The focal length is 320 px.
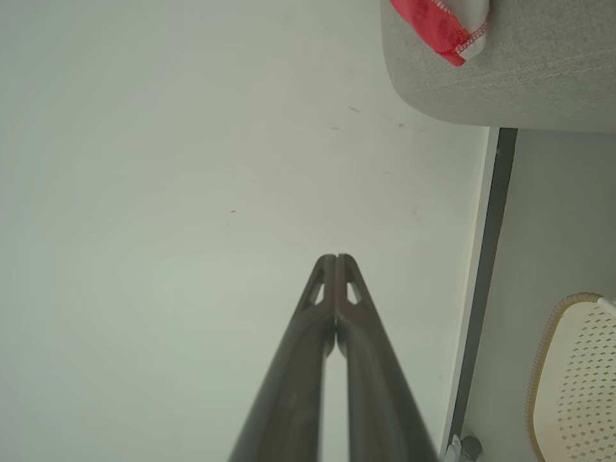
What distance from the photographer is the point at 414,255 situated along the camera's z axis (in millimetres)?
716

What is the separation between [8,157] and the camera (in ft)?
2.01

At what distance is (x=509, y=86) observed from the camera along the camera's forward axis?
0.22 metres

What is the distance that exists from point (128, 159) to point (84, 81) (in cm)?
13.2

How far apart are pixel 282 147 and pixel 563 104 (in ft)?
1.59

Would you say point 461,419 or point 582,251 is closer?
point 582,251

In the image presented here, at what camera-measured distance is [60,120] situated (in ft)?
1.96

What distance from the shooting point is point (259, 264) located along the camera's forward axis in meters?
0.71

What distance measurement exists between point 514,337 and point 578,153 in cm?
42.7

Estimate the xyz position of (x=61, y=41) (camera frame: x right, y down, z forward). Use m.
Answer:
(-0.387, -0.299, 0.554)

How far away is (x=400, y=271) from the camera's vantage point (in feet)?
2.40

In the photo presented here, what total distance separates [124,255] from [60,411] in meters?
0.51

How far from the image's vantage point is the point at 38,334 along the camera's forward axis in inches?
29.47

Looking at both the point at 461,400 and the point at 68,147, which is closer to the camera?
the point at 68,147

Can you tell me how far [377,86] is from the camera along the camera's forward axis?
1.923 feet

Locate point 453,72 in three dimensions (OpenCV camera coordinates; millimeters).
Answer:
(127, -140, 271)

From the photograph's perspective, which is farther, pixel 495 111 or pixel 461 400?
pixel 461 400

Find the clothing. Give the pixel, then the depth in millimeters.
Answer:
(441,20), 188 millimeters
